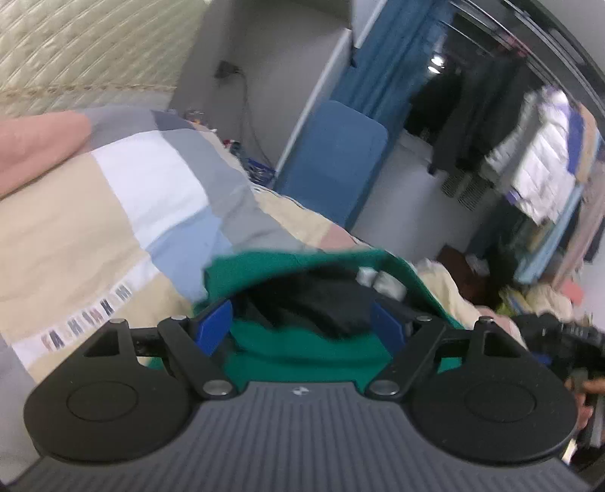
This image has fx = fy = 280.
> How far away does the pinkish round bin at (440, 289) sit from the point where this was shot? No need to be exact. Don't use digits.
no pinkish round bin in view
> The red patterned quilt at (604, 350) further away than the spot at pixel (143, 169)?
not found
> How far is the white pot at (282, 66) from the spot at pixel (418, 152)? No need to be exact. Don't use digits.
white pot not found
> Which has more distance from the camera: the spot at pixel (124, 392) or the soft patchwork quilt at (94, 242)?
the soft patchwork quilt at (94, 242)
